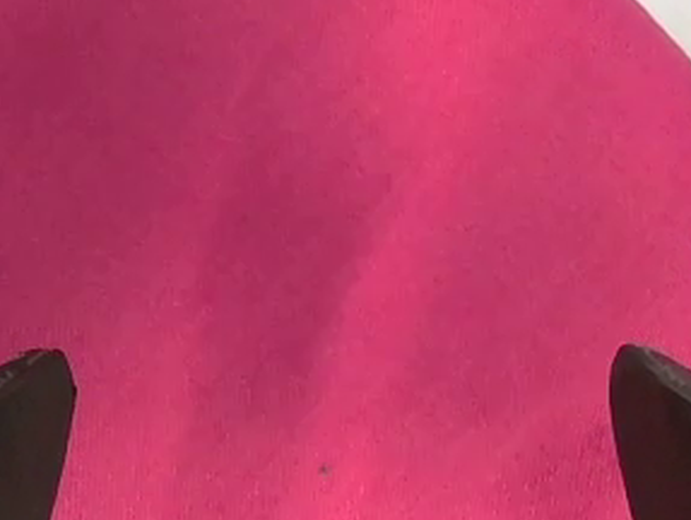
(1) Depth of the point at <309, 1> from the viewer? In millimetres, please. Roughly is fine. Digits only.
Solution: 193
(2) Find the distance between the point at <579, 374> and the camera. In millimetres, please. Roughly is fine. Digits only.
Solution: 220
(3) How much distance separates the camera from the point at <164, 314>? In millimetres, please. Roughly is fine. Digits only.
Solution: 206
